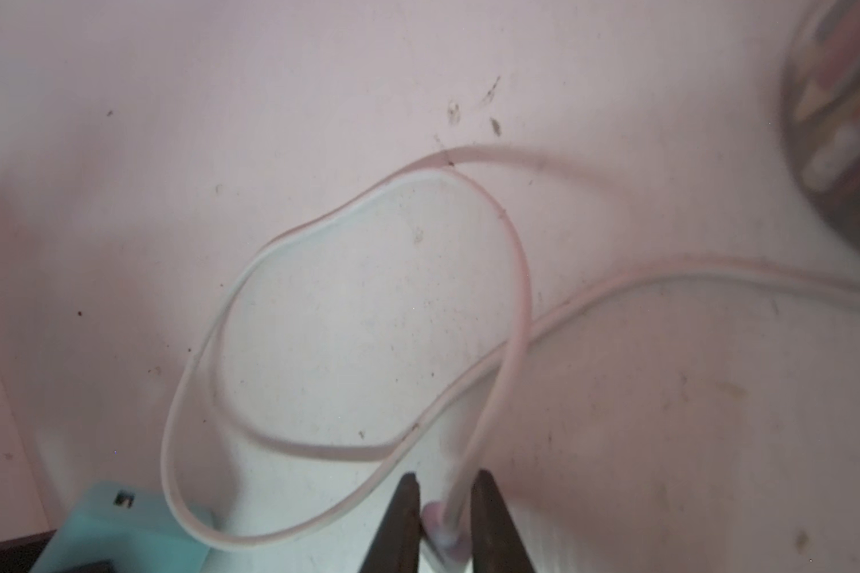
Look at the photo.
### Is the teal charger at column 121, row 525 within a radius of 7 cm around the gripper fingertips?
No

